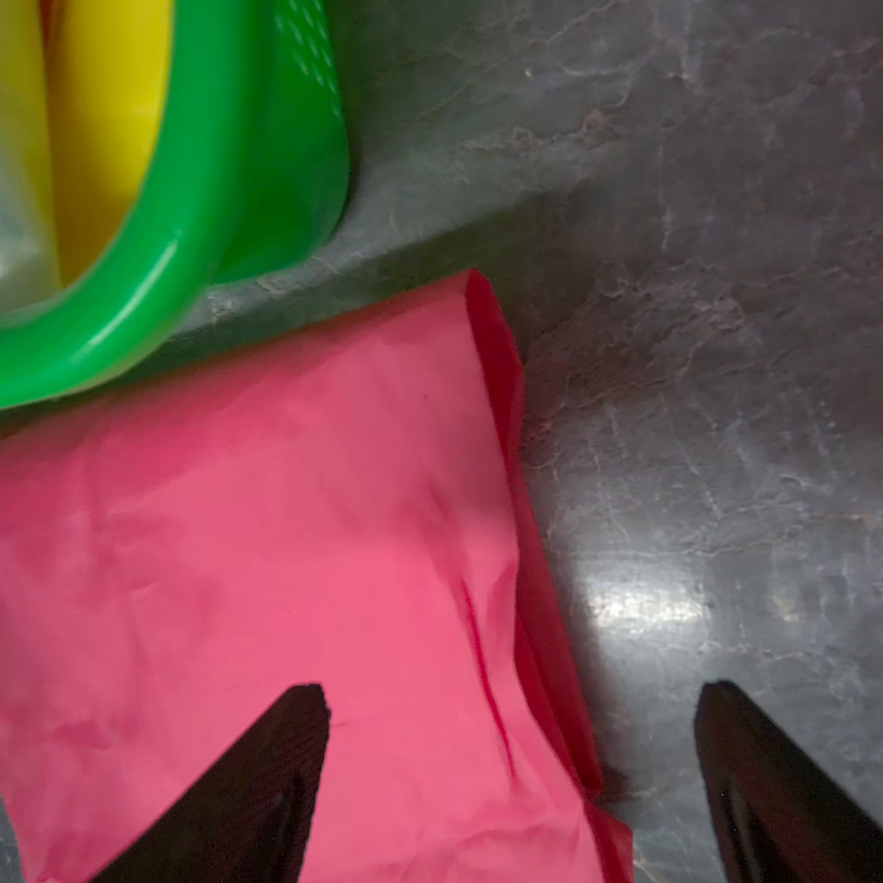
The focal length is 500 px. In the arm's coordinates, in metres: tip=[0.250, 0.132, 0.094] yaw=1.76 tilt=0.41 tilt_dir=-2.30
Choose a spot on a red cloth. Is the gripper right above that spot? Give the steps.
Red cloth: at (264, 522)
Going straight down, the gripper lands at: (568, 554)
Error right in the image ≈ -0.089 m
Error up in the image ≈ 0.017 m
Image right, in the arm's axes = (cos(yaw), sin(yaw)) = (cos(1.76), sin(1.76)) = (-0.188, 0.982)
Image up, in the arm's axes = (-sin(yaw), cos(yaw)) = (-0.982, -0.188)
Move = error right × image right + error up × image up = -0.089 × (-0.188, 0.982) + 0.017 × (-0.982, -0.188) = (0.000, -0.091) m
Goal = tip + move = (0.250, 0.132) + (0.000, -0.091) = (0.250, 0.041) m
Distance to move = √(0.000² + (-0.091)²) = 0.091 m
Lined up (within 0.02 m)? 0.091 ≥ 0.02, so no
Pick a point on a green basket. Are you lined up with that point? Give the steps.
Green basket: at (240, 200)
Going straight down, the gripper lands at: (568, 554)
Error right in the image ≈ -0.048 m
Error up in the image ≈ 0.090 m
Image right, in the arm's axes = (cos(yaw), sin(yaw)) = (cos(1.76), sin(1.76)) = (-0.188, 0.982)
Image up, in the arm's axes = (-sin(yaw), cos(yaw)) = (-0.982, -0.188)
Move = error right × image right + error up × image up = -0.048 × (-0.188, 0.982) + 0.090 × (-0.982, -0.188) = (-0.079, -0.064) m
Goal = tip + move = (0.250, 0.132) + (-0.079, -0.064) = (0.171, 0.068) m
Distance to move = √((-0.079)² + (-0.064)²) = 0.102 m
Lined up (within 0.02 m)? 0.102 ≥ 0.02, so no
